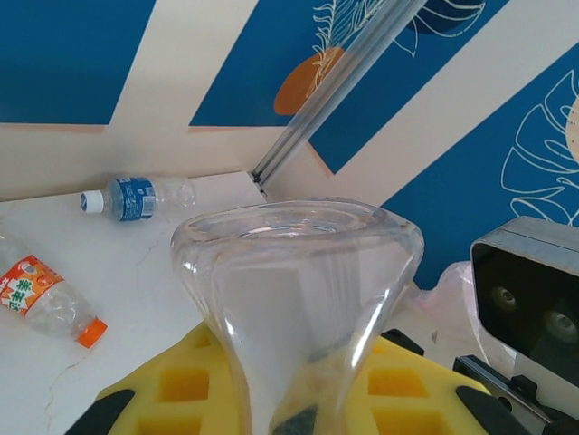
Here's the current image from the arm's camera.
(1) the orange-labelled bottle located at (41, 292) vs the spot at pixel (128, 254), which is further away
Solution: I think the spot at pixel (128, 254).
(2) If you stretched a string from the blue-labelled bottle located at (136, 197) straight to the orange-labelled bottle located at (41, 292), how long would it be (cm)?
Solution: approx 18cm
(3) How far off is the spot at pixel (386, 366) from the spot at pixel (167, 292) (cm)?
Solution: Looks like 48cm.
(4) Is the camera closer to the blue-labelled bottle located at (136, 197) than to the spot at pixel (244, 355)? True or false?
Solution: false
